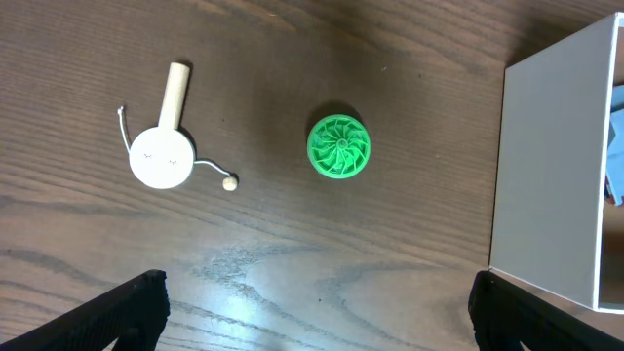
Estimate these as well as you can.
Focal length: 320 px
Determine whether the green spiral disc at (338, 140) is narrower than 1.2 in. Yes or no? No
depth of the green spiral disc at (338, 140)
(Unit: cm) Depth: 25.2 cm.
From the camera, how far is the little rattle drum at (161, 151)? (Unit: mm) The little rattle drum at (161, 151) sits about 256 mm away.
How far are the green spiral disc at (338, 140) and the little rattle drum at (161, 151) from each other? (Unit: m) approx 0.144 m
